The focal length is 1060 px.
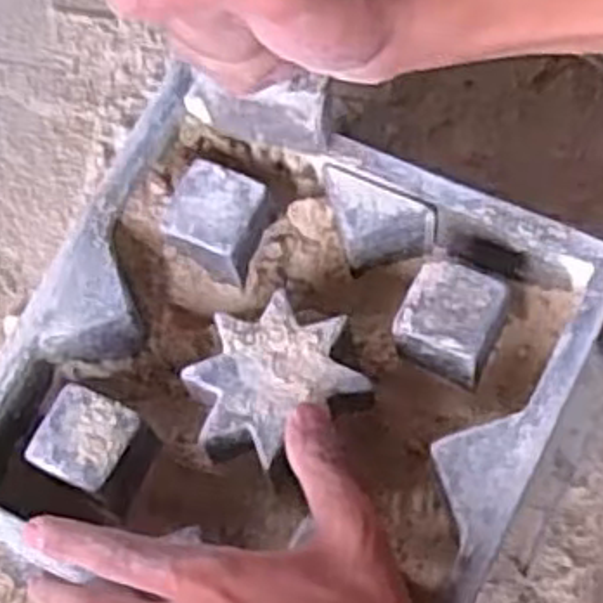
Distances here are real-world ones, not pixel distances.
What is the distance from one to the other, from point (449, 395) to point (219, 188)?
140mm

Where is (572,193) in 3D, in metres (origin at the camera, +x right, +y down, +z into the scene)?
(0.155, -0.060, 0.619)

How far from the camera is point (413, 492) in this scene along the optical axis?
18.36 inches

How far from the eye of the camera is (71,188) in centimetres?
64.3

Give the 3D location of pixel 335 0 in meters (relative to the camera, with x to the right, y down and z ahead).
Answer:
(0.010, -0.089, 0.334)

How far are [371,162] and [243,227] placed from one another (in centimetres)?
6.4

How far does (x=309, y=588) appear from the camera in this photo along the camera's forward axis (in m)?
0.378

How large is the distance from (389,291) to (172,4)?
21.3cm

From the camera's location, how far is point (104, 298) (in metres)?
0.468

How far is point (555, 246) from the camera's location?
0.463 meters

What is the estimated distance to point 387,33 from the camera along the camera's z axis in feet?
1.168

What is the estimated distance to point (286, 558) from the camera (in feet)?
1.267

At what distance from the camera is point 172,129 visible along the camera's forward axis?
50.2 centimetres

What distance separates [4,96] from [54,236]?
10.1 cm

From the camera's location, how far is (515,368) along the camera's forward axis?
48.8 centimetres

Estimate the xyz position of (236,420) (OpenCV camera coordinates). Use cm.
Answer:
(-2.7, 5.0, 44.2)
